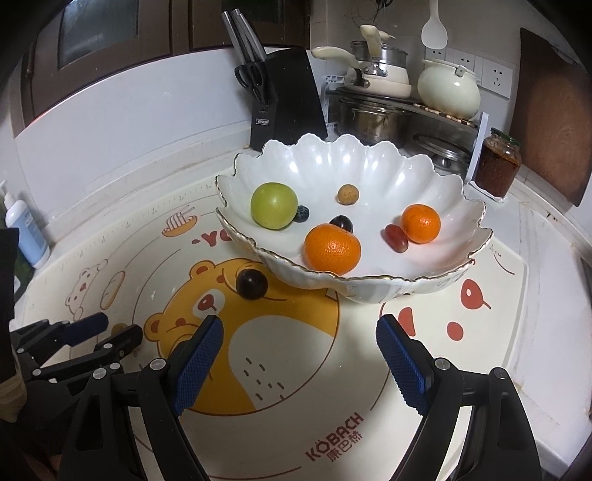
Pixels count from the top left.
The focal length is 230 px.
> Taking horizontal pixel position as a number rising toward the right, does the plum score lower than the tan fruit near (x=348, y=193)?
yes
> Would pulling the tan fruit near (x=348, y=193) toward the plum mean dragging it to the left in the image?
yes
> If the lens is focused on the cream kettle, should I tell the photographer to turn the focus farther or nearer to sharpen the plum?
nearer
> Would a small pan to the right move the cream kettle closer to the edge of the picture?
no
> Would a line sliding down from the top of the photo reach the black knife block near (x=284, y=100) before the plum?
yes
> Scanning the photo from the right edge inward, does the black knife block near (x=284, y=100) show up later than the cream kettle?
yes
